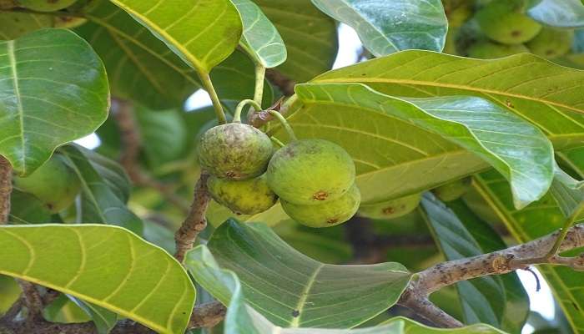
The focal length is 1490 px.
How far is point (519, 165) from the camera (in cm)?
56.3
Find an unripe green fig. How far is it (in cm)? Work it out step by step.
Pixel: (310, 172)
Edge pixels: (267, 174), (354, 169)
Apparent size = √((354 − 267)² + (174 − 169)²) = 87 px
Real size ≈ 3.5 cm
Distance = focal length × real size / apparent size = 1490 × 3.5 / 87 = 59.9 cm
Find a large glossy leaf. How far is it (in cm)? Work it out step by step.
Pixel: (453, 126)
Edge pixels: (298, 86), (551, 161)
Apparent size = √((551 − 298)² + (161 − 86)²) = 264 px
Real size ≈ 10.3 cm
Distance = focal length × real size / apparent size = 1490 × 10.3 / 264 = 58.1 cm
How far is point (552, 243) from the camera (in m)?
0.648
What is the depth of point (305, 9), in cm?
83.4
